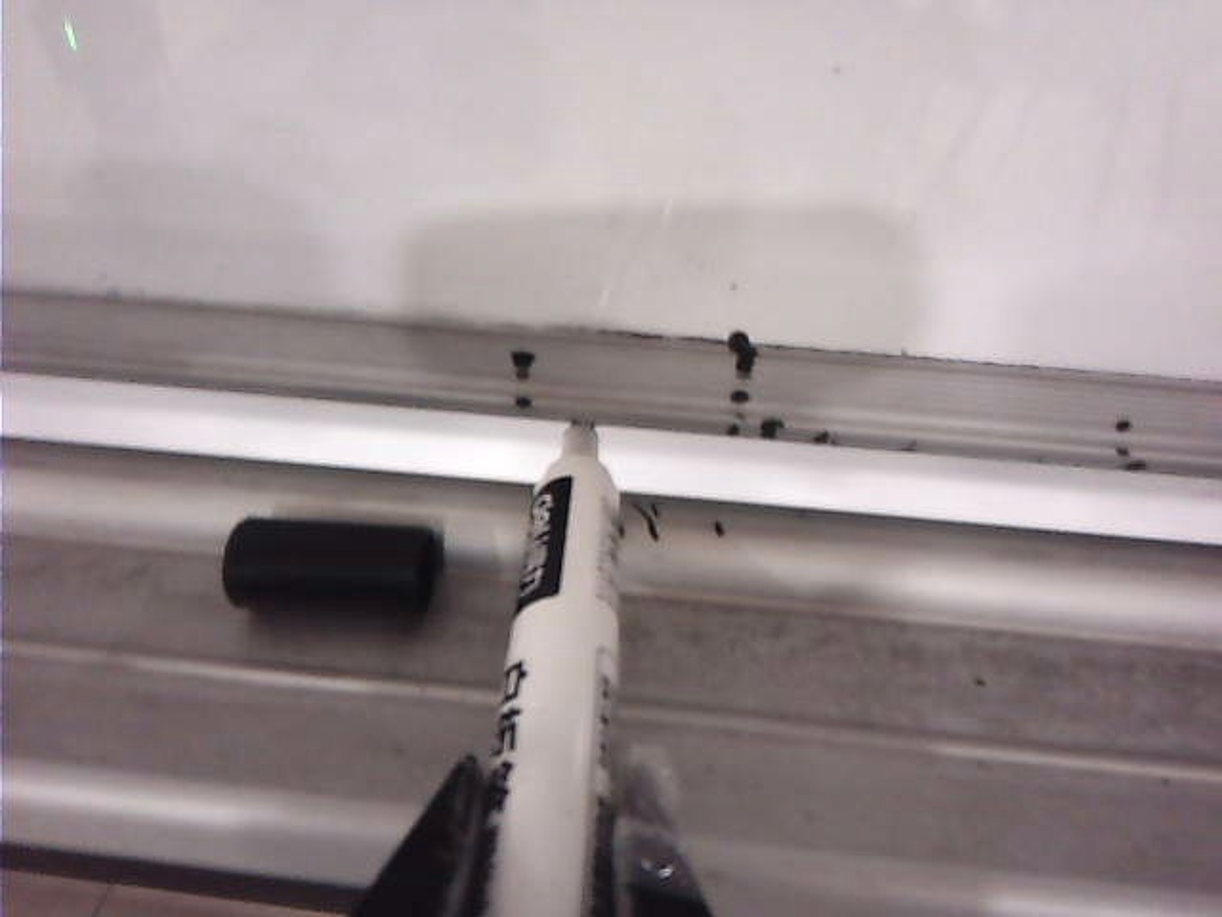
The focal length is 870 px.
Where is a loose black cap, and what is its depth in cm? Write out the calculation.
Pixel: (335, 566)
Endpoints: (222, 566), (442, 579)
Size in the image = √((442 − 222)² + (579 − 566)²) = 220 px
Real size ≈ 3.5 cm
Depth = focal length × real size / size in the image = 870 × 3.5 / 220 = 13.8 cm
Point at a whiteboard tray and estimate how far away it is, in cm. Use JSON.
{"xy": [955, 633], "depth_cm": 14.4}
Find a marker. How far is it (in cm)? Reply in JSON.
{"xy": [550, 690], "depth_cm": 10.4}
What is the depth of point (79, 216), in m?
0.141
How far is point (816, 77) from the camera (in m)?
0.114
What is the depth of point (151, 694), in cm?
12.9
